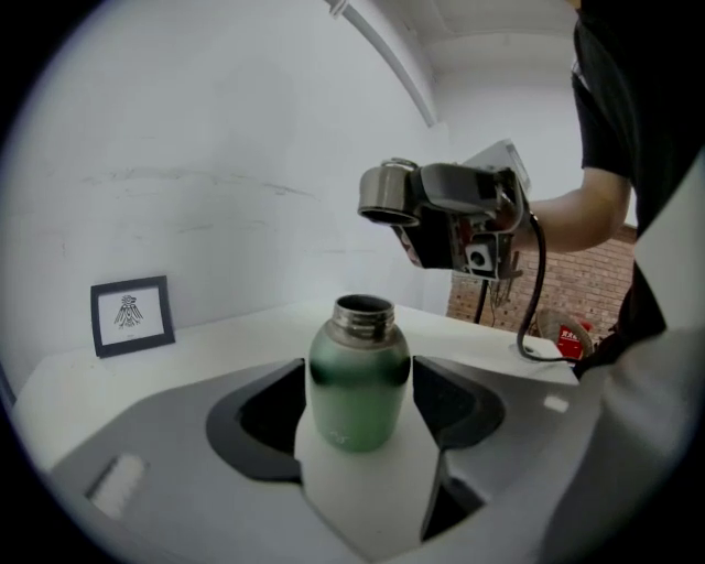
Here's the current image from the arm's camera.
Operator: Say how far the green metal bottle near column 358, row 379 is from the lid near column 388, row 201.
A: 2.8 cm
B: 10.6 cm
C: 5.4 cm
Robot: B: 10.6 cm
Operator: Checking: how far is the lid near column 388, row 201 from my camera right now?
A: 9.0 cm
B: 19.3 cm
C: 4.2 cm
D: 41.4 cm
Robot: A: 9.0 cm
Operator: Depth to the green metal bottle near column 358, row 379, please.
A: 4.7 cm
B: 2.5 cm
C: 8.9 cm
D: 16.7 cm
Robot: C: 8.9 cm
Operator: How much farther than the spot at column 275, row 263 is the spot at column 314, row 207 from the camera?
A: 5.6 cm
B: 8.3 cm
C: 2.5 cm
D: 3.8 cm
Robot: A: 5.6 cm
Operator: The spot at column 358, row 165 — depth?
A: 98.6 cm
B: 52.7 cm
C: 28.1 cm
D: 184.6 cm
Robot: B: 52.7 cm
Operator: Tell which is farther away: the spot at column 426, row 144 or the spot at column 364, row 245.
A: the spot at column 364, row 245
B: the spot at column 426, row 144
Robot: B: the spot at column 426, row 144
Operator: camera to the spot at column 426, row 279 distance pls
A: 63.3 cm
B: 218.7 cm
C: 117.7 cm
D: 406.3 cm
Robot: C: 117.7 cm
